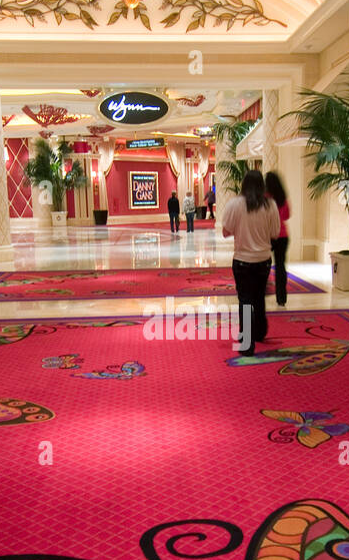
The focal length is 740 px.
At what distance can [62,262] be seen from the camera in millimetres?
13373

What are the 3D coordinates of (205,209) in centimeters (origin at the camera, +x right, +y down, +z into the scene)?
(136, -292, 3244)

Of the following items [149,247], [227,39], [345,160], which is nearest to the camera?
[345,160]

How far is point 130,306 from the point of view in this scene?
7.99 m

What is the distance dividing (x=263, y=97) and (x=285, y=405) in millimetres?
11006

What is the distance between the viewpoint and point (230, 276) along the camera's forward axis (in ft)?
34.0

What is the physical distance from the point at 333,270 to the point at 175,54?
582 cm

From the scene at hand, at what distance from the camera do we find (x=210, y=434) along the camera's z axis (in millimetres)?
3685

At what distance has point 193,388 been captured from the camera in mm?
4609

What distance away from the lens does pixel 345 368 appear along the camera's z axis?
5066mm

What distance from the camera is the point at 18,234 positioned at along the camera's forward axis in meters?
22.7

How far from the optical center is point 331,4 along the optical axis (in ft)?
33.3

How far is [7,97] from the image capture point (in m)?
18.9

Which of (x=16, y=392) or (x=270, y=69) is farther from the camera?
(x=270, y=69)

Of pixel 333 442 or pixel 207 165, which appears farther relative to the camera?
pixel 207 165

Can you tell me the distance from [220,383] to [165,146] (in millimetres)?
26985

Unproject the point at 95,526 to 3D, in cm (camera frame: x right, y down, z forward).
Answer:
(-29, 92, 267)

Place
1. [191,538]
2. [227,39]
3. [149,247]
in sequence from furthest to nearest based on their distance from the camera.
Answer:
[149,247] → [227,39] → [191,538]

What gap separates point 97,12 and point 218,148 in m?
11.7

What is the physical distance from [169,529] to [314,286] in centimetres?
732

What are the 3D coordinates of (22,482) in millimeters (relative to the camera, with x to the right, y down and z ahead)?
(-656, 875, 3130)

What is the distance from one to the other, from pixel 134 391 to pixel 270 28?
33.4 feet

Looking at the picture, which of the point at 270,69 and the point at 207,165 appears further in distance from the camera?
the point at 207,165
